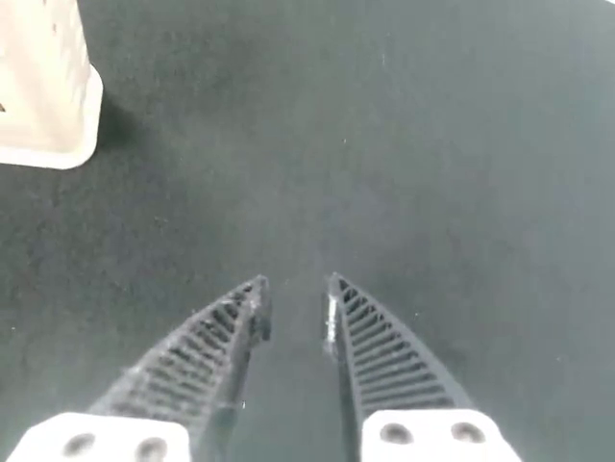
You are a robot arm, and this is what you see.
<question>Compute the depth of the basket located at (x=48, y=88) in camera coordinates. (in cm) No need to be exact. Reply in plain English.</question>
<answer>The basket located at (x=48, y=88) is at a depth of 19 cm.</answer>
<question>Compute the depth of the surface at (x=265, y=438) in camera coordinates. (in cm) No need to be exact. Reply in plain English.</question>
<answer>The surface at (x=265, y=438) is at a depth of 24 cm.</answer>
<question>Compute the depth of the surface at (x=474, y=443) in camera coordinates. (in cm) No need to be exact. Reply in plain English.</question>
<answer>The surface at (x=474, y=443) is at a depth of 7 cm.</answer>
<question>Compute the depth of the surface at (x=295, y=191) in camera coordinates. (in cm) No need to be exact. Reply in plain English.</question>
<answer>The surface at (x=295, y=191) is at a depth of 28 cm.</answer>
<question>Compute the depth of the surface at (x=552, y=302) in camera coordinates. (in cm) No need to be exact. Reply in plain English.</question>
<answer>The surface at (x=552, y=302) is at a depth of 31 cm.</answer>
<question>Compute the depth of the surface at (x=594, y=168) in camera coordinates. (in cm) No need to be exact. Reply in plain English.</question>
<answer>The surface at (x=594, y=168) is at a depth of 35 cm.</answer>
